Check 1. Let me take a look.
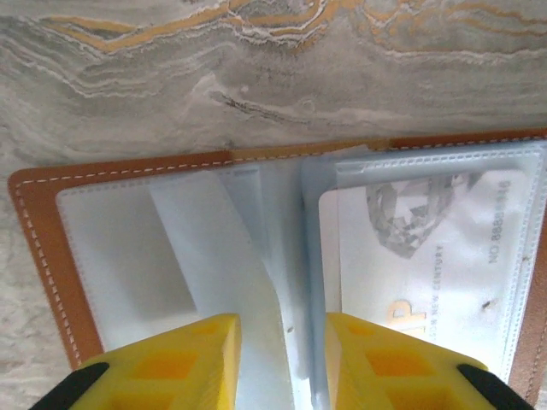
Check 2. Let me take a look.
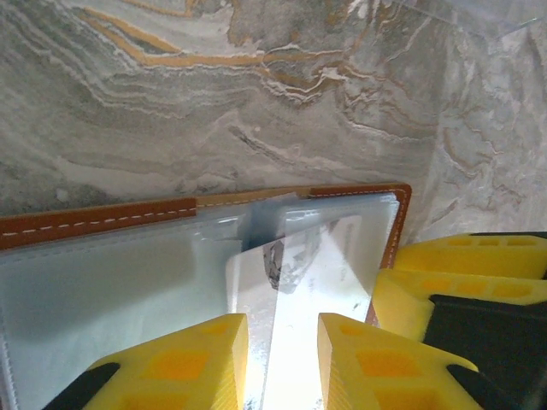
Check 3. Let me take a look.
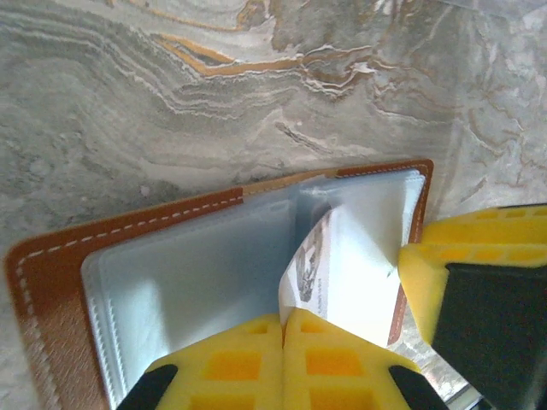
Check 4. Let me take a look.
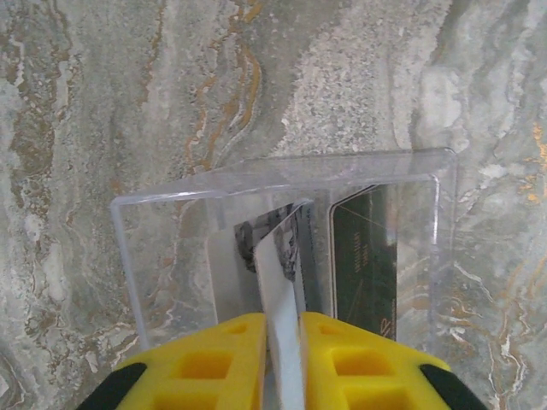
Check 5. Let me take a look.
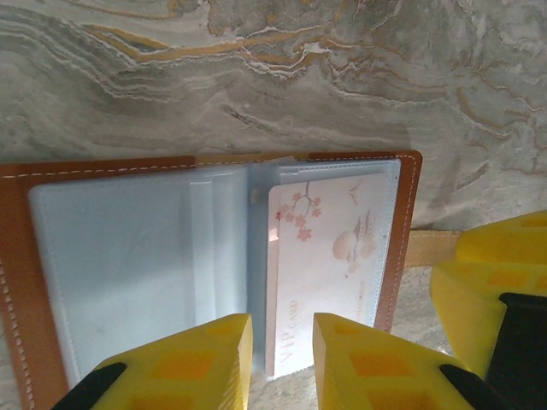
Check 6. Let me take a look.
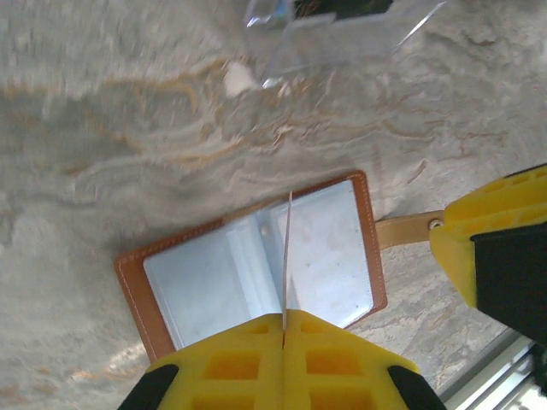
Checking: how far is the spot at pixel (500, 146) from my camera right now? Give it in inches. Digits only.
11.5

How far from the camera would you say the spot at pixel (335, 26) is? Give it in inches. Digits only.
7.9

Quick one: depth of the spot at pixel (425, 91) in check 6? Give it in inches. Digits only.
9.6

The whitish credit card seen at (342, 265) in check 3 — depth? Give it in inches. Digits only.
5.1

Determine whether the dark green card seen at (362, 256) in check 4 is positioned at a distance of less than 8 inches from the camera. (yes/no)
yes

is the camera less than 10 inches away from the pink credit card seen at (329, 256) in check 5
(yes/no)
yes

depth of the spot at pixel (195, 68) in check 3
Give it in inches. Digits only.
3.5

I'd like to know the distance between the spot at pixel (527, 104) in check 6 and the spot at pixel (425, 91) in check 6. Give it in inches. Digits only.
5.2

